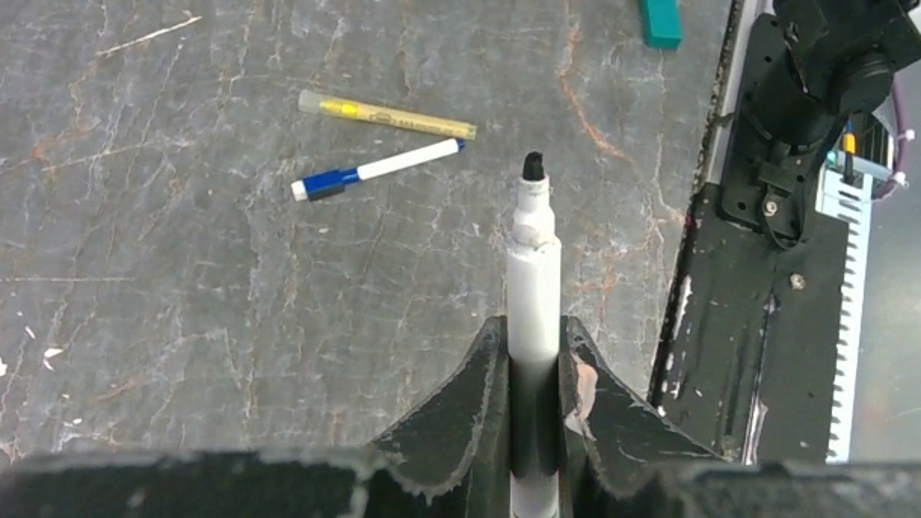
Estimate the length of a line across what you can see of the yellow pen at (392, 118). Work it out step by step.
Actual size: about 11.9 cm
Edge pixels: (298, 99), (474, 135)
Size in the image = sqrt((474 - 298)^2 + (135 - 99)^2) = 180 px
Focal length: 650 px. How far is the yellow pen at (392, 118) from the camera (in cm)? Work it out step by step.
Distance = focal length * actual size / size in the image = 650 * 11.9 / 180 = 43.0 cm
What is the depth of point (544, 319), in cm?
11.1
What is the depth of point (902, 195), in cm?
49.9
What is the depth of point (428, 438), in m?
0.081
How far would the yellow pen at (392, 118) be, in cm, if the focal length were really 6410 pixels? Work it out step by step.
Distance = focal length * actual size / size in the image = 6410 * 11.9 / 180 = 423.8 cm
